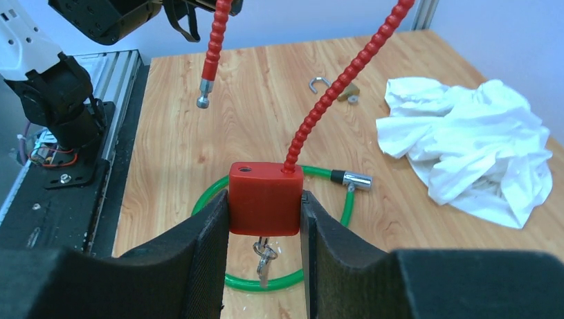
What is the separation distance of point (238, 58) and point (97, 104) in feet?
1.010

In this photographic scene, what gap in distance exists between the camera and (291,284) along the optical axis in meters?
0.344

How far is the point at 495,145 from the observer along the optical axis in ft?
1.258

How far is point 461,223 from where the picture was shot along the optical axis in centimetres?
40.0

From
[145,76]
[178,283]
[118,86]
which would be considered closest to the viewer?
[178,283]

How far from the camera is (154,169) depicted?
466mm

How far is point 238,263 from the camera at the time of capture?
366mm

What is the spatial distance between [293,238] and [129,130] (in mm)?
375

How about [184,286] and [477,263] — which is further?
[184,286]

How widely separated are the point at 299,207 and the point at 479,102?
1.314 feet

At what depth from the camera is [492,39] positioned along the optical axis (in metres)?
0.596

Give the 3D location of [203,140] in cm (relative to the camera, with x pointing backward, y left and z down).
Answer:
(-50.9, 13.5, -3.3)

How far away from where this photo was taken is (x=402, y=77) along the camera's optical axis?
0.627 metres

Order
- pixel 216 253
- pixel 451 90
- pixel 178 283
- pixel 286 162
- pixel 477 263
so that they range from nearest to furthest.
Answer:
pixel 477 263 < pixel 178 283 < pixel 216 253 < pixel 286 162 < pixel 451 90

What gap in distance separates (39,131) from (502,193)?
28.84 inches

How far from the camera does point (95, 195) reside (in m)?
0.434

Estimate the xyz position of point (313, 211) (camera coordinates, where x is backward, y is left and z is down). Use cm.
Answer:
(-11.2, -1.2, 1.9)

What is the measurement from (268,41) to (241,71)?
14.7cm

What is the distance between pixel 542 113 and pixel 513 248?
11.46 inches

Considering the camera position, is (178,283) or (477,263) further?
(178,283)

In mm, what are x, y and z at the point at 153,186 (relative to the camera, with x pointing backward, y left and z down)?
(-444, 193, 40)

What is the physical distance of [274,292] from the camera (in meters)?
0.343

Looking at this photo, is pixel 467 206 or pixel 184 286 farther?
pixel 467 206
